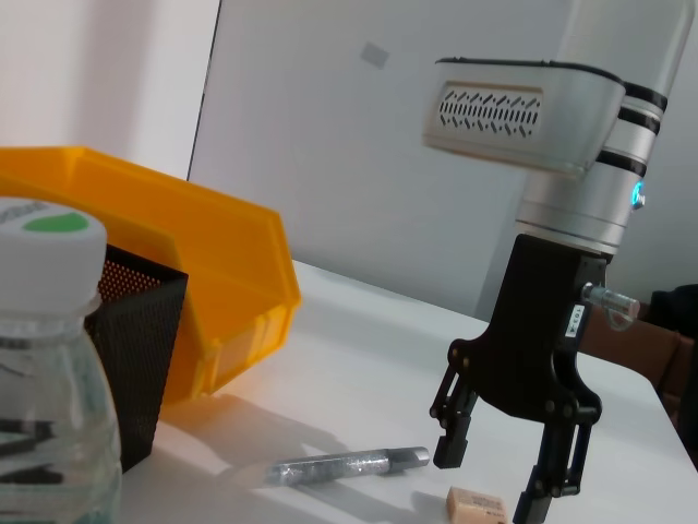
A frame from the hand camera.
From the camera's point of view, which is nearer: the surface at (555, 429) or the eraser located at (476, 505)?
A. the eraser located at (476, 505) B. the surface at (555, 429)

B. the surface at (555, 429)

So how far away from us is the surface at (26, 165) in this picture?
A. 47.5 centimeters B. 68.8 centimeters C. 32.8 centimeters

A. 47.5 centimeters

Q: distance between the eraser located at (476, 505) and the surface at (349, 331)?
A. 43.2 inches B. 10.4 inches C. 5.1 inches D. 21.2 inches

B. 10.4 inches

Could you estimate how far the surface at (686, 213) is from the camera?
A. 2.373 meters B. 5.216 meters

A. 2.373 meters

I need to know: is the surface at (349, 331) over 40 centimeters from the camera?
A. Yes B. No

A. Yes

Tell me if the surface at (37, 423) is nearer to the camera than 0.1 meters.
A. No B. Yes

A. No

